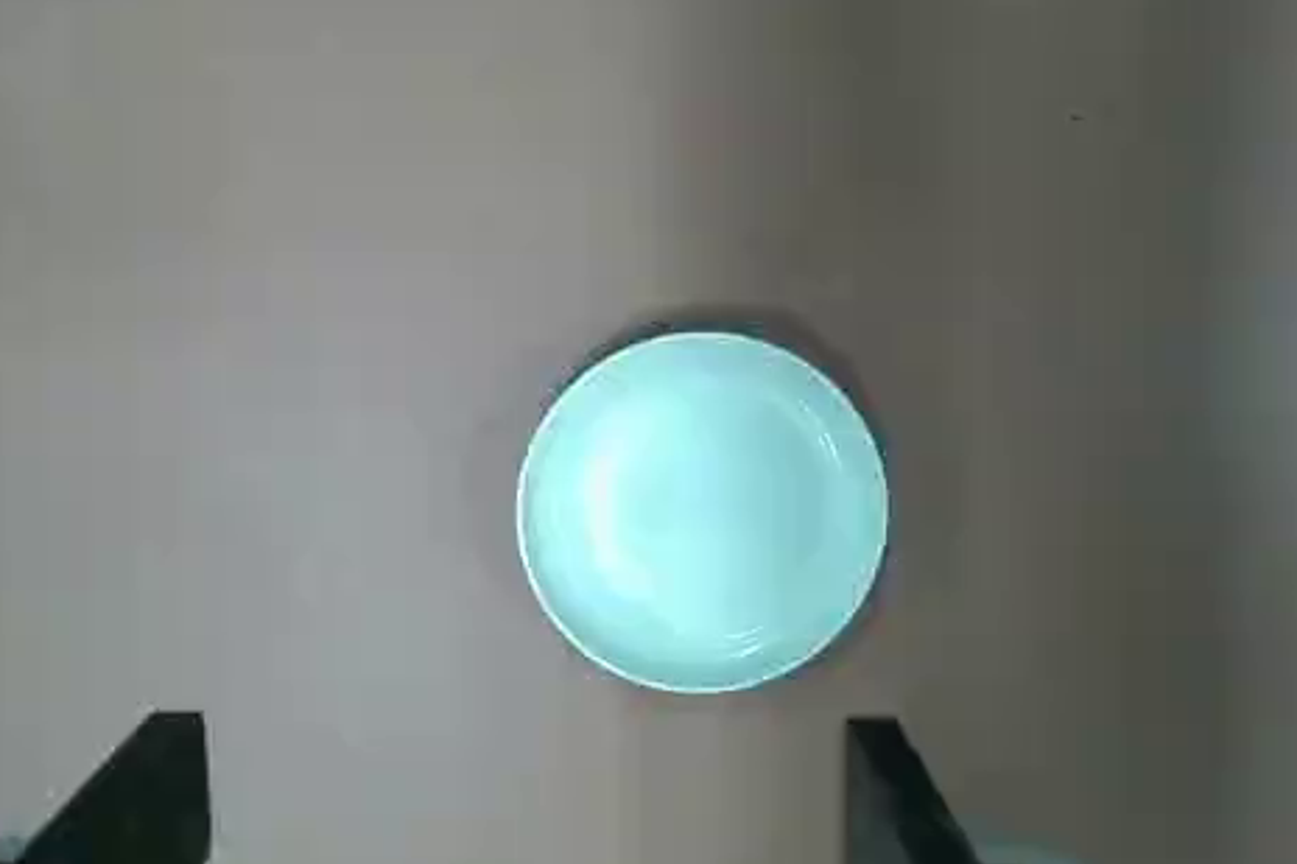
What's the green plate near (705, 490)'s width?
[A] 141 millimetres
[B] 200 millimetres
[B] 200 millimetres
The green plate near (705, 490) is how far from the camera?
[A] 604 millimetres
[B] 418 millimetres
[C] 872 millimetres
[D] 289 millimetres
[A] 604 millimetres
